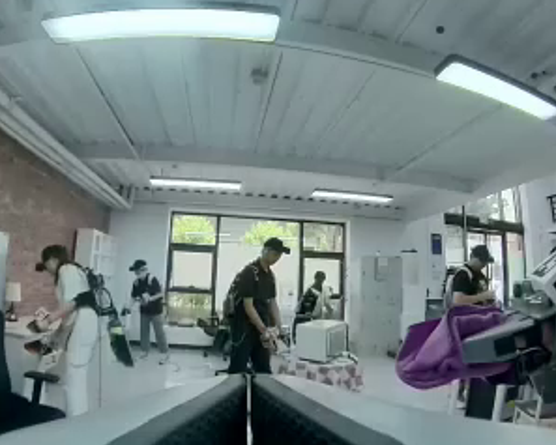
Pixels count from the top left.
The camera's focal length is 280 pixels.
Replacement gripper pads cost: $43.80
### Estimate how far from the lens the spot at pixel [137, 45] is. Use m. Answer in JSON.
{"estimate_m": 1.97}

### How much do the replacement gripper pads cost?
$43.80

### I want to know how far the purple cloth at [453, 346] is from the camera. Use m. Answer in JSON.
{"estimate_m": 0.27}

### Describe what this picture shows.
Several people in dark caps, some wearing backpacks, stand around a bright white room with large windows, a brick wall on the left and a purple cloth draped over equipment on the right.

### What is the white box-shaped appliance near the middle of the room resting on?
A table with a patterned cloth

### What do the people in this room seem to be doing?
Handling items at separate work areas

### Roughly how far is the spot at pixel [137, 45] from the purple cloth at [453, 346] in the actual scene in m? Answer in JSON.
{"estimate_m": 2.69}

